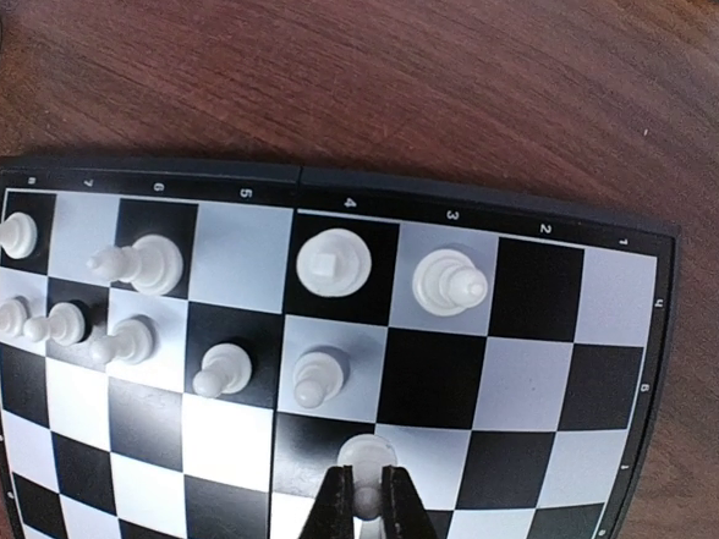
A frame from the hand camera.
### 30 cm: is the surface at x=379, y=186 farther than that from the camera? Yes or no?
No.

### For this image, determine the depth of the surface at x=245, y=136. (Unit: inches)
5.6 in, roughly.

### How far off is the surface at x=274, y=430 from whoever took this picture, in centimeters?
12.6 cm from the camera.

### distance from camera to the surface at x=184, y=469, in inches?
The camera is 5.0 in from the surface at x=184, y=469.

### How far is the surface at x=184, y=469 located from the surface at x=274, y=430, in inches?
Just about 1.6 in.

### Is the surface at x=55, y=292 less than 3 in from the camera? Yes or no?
No.

